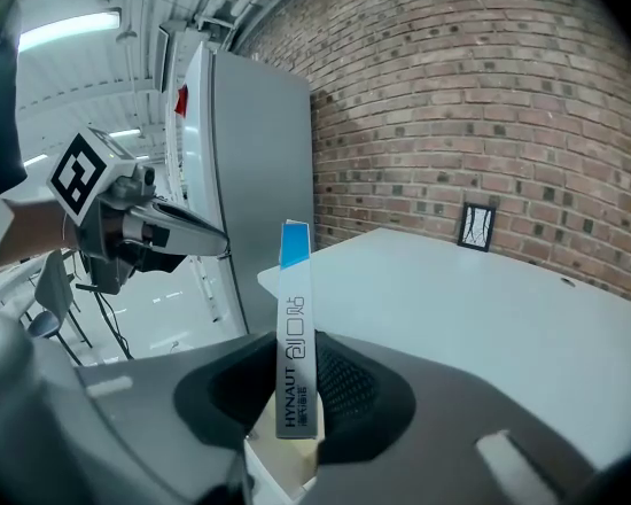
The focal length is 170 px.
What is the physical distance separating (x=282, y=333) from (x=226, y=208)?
624mm

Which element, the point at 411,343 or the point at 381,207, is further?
the point at 381,207

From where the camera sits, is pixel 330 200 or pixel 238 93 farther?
pixel 330 200

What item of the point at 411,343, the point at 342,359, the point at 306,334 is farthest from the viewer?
the point at 411,343

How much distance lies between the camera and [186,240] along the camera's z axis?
0.14 metres

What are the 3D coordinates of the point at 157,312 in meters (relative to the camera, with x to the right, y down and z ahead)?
(-1.376, 0.543, 1.134)

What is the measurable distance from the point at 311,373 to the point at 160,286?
222.7cm

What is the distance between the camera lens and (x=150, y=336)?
0.90 m

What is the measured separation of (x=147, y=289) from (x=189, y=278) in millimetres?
513

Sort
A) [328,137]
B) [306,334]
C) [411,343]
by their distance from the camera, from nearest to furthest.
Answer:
[306,334] → [411,343] → [328,137]

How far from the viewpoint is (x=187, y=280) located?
1633 mm

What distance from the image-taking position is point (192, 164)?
58.4 centimetres

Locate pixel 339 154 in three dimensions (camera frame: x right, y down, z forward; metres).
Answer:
(0.123, -0.489, 0.798)

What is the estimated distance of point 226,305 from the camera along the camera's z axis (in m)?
0.74

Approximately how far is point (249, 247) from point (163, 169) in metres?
5.66

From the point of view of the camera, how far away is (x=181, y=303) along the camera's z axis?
4.235 feet

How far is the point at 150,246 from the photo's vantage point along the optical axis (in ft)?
0.40

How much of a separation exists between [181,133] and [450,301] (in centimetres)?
121.0

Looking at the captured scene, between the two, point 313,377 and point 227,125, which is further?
point 227,125

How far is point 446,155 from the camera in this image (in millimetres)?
492

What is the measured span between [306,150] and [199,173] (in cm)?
52.0

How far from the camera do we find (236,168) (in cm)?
57.8

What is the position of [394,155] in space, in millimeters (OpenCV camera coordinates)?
(325, -391, 625)
